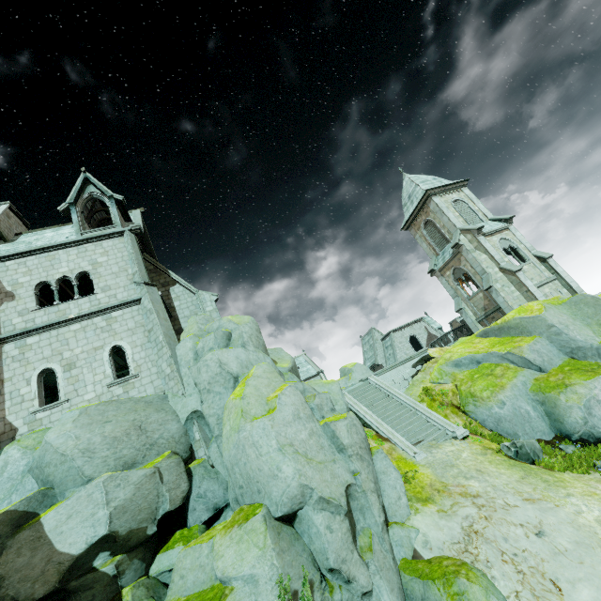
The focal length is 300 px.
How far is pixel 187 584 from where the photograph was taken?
27.3 ft

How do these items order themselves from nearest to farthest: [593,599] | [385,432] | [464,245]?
[593,599] → [385,432] → [464,245]

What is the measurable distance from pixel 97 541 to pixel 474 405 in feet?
57.0

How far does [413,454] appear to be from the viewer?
46.4ft

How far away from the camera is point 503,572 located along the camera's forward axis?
859cm

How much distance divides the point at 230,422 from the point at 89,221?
19.5 meters

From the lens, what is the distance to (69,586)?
8.47m

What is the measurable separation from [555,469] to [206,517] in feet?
44.5

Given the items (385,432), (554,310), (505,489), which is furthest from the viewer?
(554,310)

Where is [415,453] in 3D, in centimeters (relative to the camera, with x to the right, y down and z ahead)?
(544, 722, 1421)

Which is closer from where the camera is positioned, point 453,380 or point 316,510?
point 316,510

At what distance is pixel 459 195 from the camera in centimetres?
3062

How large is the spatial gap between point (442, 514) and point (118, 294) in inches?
727

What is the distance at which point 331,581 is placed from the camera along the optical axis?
8.24 m

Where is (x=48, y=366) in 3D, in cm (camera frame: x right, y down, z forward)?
(-1234, 324, 1471)

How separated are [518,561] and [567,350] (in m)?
12.9

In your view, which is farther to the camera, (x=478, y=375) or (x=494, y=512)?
(x=478, y=375)

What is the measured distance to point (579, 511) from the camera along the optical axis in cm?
977

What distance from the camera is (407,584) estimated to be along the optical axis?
8.98 meters

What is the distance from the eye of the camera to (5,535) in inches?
345

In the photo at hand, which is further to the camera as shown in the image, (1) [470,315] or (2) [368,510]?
(1) [470,315]

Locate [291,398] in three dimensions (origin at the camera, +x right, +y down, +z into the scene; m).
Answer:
(-0.32, 3.57, 10.95)

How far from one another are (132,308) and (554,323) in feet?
79.3
